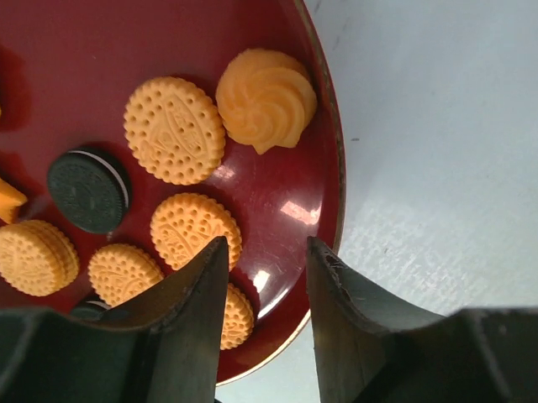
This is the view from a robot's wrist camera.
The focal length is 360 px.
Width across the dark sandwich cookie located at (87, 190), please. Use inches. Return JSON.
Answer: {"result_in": 1.7}
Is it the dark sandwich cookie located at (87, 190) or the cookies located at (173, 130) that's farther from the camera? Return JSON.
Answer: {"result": "dark sandwich cookie"}
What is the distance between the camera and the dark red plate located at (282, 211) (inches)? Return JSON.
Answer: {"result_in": 6.6}
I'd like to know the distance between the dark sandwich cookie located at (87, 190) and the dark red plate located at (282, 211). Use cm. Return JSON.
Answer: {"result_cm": 10.0}
